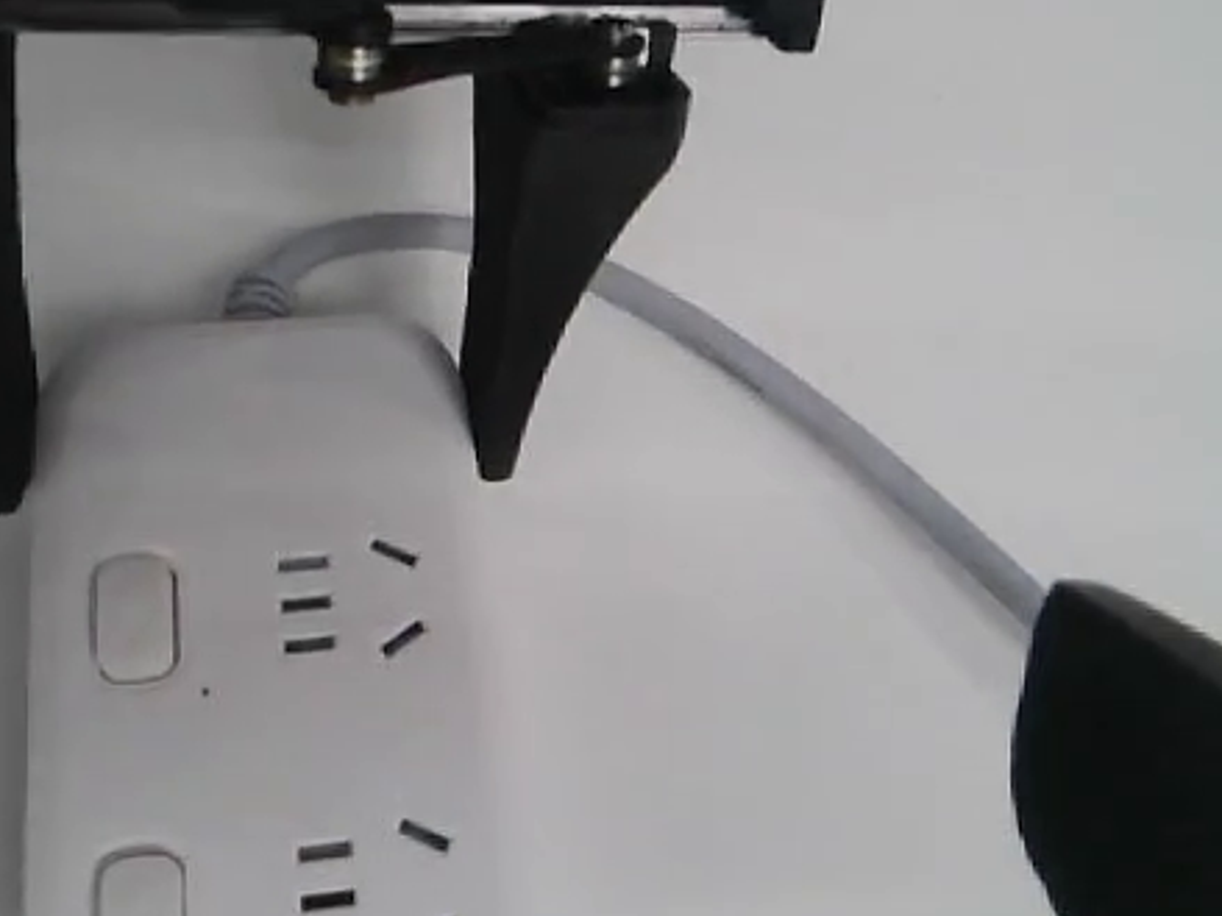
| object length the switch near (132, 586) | 2.0 centimeters |
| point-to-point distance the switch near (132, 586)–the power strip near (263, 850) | 4.5 centimeters |
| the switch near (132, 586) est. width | 1.3 centimeters |
